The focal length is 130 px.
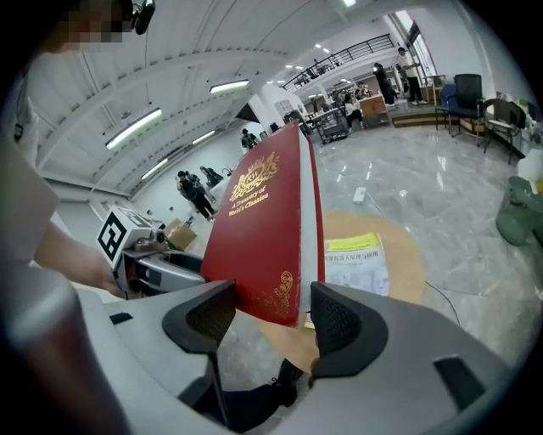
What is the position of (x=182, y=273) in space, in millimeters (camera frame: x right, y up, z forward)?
(-101, -63, 123)

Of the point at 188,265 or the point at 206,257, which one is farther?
the point at 188,265

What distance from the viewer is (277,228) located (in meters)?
0.102

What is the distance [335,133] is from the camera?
9.426 feet

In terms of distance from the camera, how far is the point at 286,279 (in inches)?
3.27

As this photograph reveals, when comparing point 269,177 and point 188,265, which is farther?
point 188,265

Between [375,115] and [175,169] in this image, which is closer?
[375,115]

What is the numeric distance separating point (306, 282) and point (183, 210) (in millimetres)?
5618

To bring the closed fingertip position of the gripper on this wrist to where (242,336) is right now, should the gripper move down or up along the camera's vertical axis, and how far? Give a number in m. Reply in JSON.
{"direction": "down", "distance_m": 0.659}

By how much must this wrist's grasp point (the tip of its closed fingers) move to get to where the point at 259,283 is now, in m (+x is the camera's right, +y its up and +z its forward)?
(-0.003, 0.003, -0.012)

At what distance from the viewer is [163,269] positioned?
120 millimetres

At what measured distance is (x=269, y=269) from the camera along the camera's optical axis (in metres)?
0.094

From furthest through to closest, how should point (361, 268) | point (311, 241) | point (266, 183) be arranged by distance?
point (361, 268), point (266, 183), point (311, 241)

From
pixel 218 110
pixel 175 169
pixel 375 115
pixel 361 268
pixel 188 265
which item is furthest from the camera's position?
pixel 175 169

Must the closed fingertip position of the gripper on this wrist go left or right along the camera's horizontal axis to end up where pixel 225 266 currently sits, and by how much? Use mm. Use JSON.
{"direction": "left", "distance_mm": 38}

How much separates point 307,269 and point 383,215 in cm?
105.9

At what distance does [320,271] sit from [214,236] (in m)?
0.118

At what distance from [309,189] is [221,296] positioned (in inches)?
4.26

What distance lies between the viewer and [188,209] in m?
4.572

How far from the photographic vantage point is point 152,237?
0.154 m

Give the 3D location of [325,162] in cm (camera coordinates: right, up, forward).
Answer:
(93.9, 97.7, 206.6)

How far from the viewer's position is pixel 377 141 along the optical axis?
1687 mm

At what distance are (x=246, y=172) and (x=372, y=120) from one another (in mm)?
3922

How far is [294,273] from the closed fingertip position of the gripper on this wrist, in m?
0.038

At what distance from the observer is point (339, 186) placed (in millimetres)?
1340

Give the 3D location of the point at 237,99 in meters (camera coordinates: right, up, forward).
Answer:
(-1.175, 4.137, 3.492)

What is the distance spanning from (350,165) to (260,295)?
2.002m
